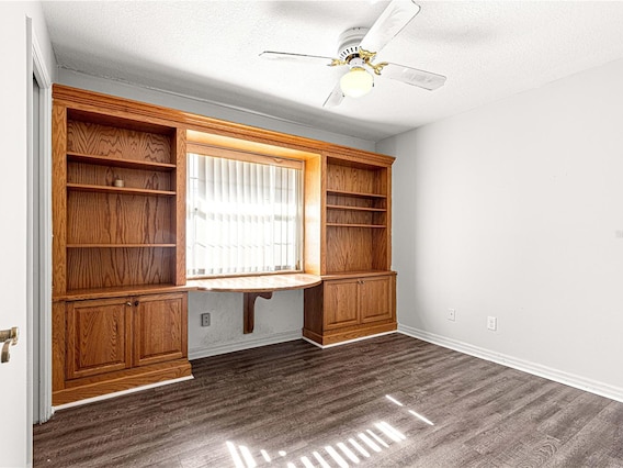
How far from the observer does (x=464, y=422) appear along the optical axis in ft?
7.02

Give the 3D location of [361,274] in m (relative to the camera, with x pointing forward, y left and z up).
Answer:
(3.88, -0.58, -0.47)

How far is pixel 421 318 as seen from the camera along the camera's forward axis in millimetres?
3930

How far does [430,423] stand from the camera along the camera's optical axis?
212 cm

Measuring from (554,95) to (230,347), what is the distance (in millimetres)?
3773

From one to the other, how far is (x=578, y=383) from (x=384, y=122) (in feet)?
9.97

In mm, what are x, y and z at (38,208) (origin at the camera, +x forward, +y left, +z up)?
(1960, 1663, 158)

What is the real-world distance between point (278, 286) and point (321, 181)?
4.46 feet

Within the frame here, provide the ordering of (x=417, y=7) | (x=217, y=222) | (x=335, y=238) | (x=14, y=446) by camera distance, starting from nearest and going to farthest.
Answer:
(x=14, y=446)
(x=417, y=7)
(x=217, y=222)
(x=335, y=238)

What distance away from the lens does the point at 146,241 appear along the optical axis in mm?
2860

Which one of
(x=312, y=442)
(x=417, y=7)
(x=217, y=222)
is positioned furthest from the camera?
(x=217, y=222)

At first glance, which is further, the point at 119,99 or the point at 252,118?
the point at 252,118

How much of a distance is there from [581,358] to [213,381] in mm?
2977

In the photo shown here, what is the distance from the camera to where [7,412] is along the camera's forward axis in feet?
3.66

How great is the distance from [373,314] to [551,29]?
3012 millimetres

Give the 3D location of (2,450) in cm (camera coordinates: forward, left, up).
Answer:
(102, 98, -69)

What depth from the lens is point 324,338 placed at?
11.5 feet

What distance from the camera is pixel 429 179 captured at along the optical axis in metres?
3.89

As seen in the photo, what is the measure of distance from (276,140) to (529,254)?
2.60 m

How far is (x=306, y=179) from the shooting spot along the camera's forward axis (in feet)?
12.8

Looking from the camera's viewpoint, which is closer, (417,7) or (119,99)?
(417,7)

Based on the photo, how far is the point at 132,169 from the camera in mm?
2835

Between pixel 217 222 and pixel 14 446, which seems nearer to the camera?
pixel 14 446
